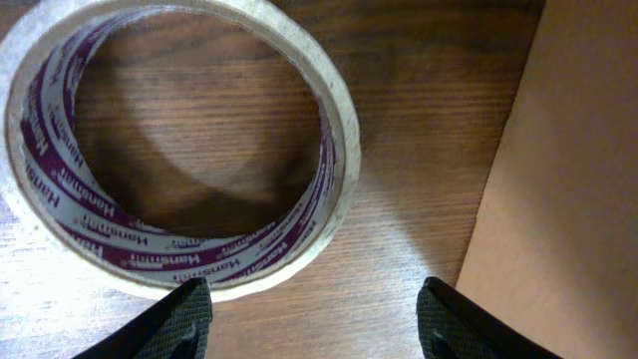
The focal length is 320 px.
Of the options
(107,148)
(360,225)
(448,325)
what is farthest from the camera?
(360,225)

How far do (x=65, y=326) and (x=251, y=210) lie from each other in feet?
0.301

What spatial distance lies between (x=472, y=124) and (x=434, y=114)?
1.6 centimetres

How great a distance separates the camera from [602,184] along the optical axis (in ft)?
0.282

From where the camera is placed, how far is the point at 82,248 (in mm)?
89

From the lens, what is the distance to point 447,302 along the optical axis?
77mm

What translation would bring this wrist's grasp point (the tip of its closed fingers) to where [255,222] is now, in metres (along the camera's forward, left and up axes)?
(0.025, 0.023, 0.018)

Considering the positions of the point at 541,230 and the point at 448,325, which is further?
the point at 541,230

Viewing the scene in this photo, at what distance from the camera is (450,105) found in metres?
0.112

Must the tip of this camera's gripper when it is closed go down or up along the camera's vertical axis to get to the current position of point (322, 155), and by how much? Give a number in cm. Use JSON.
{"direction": "up", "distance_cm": 4.2}

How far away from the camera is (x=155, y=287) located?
0.099m

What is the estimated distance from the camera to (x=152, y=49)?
9.2cm

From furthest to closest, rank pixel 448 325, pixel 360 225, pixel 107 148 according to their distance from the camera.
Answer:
pixel 360 225
pixel 107 148
pixel 448 325

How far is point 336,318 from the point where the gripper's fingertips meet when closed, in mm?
62

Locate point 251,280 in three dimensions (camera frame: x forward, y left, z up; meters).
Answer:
(0.104, 0.022, -0.032)

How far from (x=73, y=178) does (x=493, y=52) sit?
0.451 ft

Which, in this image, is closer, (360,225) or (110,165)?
(110,165)

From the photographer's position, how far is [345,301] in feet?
0.478

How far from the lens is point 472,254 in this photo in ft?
0.461

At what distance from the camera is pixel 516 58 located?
0.356 ft

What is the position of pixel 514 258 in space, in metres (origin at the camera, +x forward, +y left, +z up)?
(0.117, -0.071, -0.029)

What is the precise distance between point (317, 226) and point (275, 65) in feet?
0.167

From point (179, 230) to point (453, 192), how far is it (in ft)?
0.346

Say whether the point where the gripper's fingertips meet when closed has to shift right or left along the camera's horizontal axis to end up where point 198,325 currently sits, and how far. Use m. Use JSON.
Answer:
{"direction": "left", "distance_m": 0.031}

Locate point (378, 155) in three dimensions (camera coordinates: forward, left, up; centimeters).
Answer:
(11.7, -2.1, 0.9)

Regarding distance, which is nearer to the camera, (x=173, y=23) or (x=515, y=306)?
(x=173, y=23)

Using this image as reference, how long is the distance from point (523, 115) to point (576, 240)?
0.044 meters
